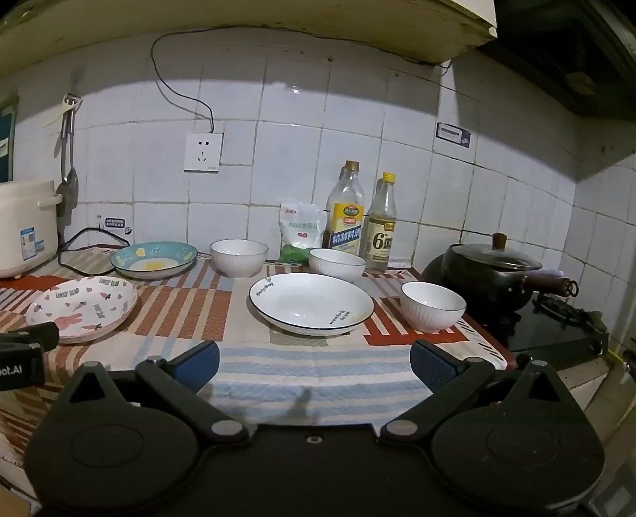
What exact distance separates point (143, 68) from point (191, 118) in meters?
0.206

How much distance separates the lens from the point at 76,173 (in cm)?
55.6

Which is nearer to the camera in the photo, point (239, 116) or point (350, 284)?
point (350, 284)

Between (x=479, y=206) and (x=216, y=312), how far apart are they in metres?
0.771

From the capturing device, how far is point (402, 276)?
72.2cm

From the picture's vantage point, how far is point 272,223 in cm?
70.6

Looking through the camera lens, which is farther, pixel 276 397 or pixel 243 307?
pixel 243 307

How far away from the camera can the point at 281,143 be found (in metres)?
0.638

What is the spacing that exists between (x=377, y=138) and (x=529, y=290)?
0.508 m

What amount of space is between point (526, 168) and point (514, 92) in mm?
259

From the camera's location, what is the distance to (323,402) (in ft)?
1.099

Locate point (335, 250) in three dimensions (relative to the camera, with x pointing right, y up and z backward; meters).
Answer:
(0.047, 0.055, -0.650)

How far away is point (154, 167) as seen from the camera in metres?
0.602

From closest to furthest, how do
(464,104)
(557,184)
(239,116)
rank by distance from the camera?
(239,116) < (464,104) < (557,184)

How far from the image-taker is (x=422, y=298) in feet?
1.706

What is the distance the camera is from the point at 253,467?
46mm

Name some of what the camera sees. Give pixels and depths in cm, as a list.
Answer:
- white plate (312,302): 51.2 cm
- patchwork cloth (318,374): 34.4 cm
- pot (491,271): 55.9 cm
- stove (557,330): 61.5 cm

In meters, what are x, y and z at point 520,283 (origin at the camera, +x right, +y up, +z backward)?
(0.443, -0.018, -0.523)
